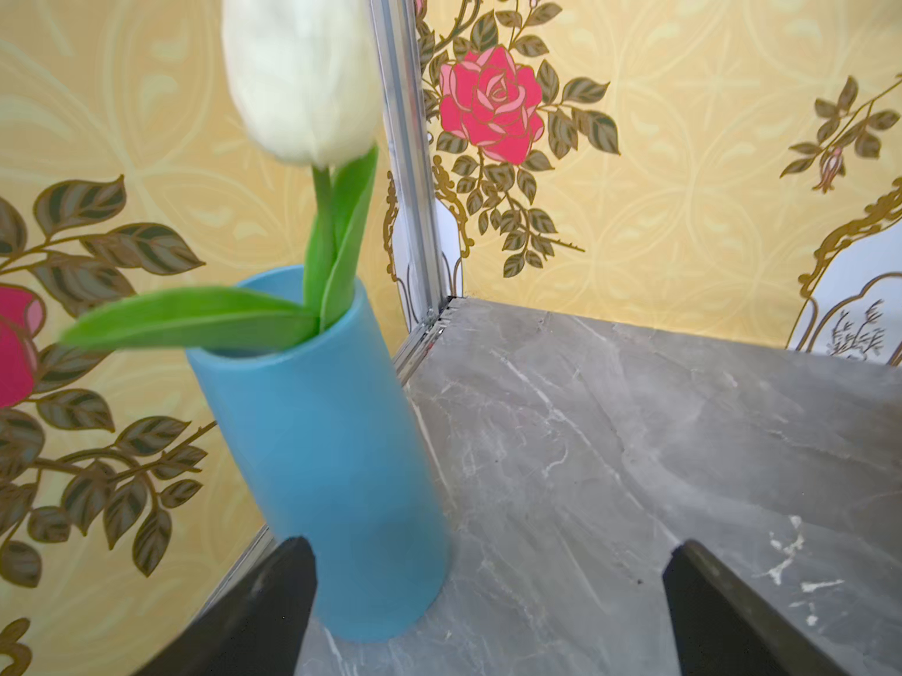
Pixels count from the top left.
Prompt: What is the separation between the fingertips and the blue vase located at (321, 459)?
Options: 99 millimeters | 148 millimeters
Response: 99 millimeters

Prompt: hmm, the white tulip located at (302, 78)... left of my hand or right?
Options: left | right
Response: left

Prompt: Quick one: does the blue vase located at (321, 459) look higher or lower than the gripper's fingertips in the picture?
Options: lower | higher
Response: higher

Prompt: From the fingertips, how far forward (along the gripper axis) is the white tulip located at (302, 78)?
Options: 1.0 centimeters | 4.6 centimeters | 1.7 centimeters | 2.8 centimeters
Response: 2.8 centimeters

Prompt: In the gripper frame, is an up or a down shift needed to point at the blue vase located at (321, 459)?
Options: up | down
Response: down

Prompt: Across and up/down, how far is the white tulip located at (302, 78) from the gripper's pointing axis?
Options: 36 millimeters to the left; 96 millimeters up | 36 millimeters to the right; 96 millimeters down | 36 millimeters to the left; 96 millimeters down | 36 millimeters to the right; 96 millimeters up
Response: 36 millimeters to the left; 96 millimeters up

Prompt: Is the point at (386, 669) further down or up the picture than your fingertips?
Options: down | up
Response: down

